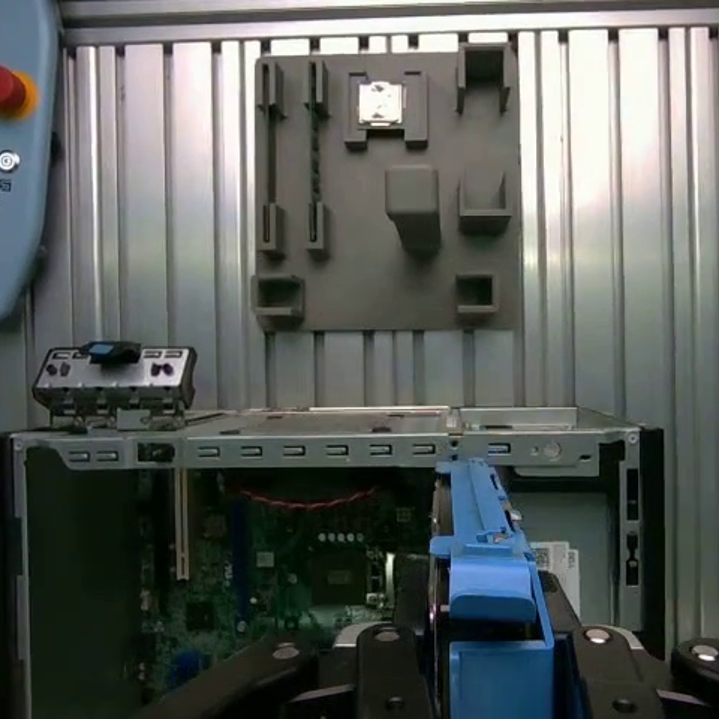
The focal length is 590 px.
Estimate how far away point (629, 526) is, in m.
0.30
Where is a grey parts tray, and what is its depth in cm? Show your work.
Pixel: (388, 153)
Edges: (383, 56), (387, 328)
Apparent size = √((387 − 383)² + (328 − 56)²) = 272 px
Actual size ≈ 21.4 cm
Depth = focal length × actual size ÷ apparent size = 590 × 21.4 ÷ 272 = 46.4 cm
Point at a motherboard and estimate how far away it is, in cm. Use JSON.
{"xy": [252, 554], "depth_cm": 45.7}
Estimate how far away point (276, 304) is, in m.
0.45
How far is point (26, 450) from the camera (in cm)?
30.9
